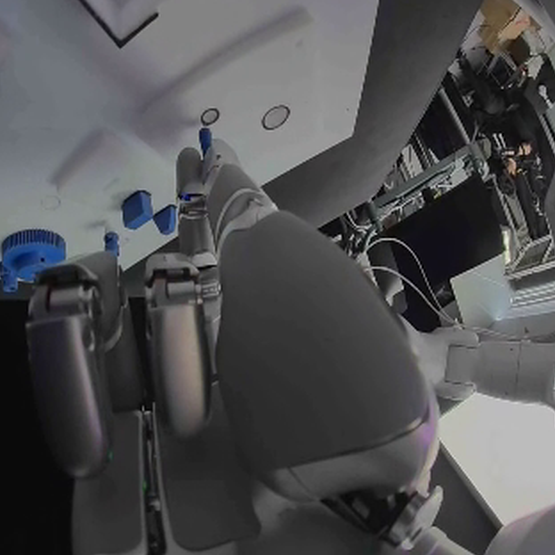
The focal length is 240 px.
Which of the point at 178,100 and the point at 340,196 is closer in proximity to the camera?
the point at 178,100

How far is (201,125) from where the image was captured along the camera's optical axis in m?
0.13

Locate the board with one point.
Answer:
[31, 38]

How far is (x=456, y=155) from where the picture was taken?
930 mm

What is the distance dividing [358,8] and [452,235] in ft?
4.36

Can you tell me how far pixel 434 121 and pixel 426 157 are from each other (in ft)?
0.70

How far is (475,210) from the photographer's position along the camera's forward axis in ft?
3.12

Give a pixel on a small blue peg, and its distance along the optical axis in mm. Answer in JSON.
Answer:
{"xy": [205, 136], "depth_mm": 124}

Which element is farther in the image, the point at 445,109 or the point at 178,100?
the point at 445,109

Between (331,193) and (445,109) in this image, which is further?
(445,109)

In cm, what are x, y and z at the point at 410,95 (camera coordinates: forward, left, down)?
(21.9, -15.8, -16.5)

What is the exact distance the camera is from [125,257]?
0.27m

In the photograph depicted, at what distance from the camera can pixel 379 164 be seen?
15.78 inches

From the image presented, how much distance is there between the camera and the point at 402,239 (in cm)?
129.6

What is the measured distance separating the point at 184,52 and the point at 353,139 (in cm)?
23.5

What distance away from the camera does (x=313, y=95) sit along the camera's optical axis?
0.509 ft

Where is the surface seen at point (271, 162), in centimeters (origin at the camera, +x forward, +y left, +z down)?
(22.3, 0.6, -9.0)

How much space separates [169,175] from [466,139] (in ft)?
4.50

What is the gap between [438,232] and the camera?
1141 millimetres
